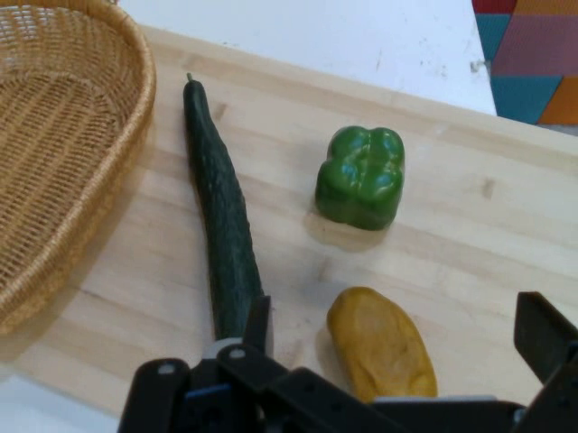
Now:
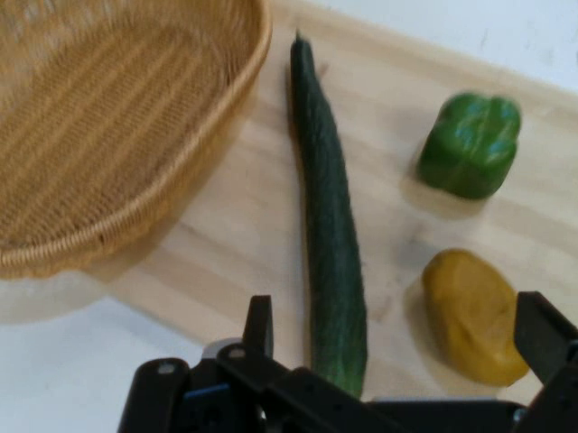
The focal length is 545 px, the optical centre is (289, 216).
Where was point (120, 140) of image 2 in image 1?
[13, 208]
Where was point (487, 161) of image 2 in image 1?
[375, 194]
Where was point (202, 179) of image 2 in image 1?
[103, 239]
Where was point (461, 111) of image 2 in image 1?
[345, 147]
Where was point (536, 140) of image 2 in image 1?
[432, 161]
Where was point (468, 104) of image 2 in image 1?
[351, 139]
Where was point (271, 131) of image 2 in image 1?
[172, 179]
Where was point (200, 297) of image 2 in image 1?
[107, 366]
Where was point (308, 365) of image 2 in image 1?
hidden
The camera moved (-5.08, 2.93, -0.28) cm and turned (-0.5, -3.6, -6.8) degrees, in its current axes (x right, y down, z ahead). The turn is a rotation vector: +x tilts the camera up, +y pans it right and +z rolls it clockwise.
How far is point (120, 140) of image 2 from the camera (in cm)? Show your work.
In image 1: (13, 208)
Lens distortion: small
Corrected for the turn = (13, 208) rotated by (0.5, 3.6, 6.8) degrees = (58, 174)
Disparity in x = 58 − 120 = -62 px
Pixels from centre = 58 − 289 = -231 px
Depth = (focal length × move right − pixels from centre × move ahead) ÷ disparity = (545 × (-5.08) − (-231) × (-0.28)) ÷ (-62) = (-2768.6 − 64.68) ÷ (-62) = -2833.28 ÷ (-62) = 45.7 cm
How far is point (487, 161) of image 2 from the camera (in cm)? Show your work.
In image 1: (375, 194)
Lens distortion: small
Corrected for the turn = (375, 194) rotated by (0.5, 3.6, 6.8) degrees = (413, 201)
Disparity in x = 413 − 487 = -74 px
Pixels from centre = 413 − 289 = 124 px
Depth = (focal length × move right − pixels from centre × move ahead) ÷ disparity = (545 × (-5.08) − 124 × (-0.28)) ÷ (-74) = (-2768.6 − (-34.72)) ÷ (-74) = -2733.88 ÷ (-74) = 36.9 cm
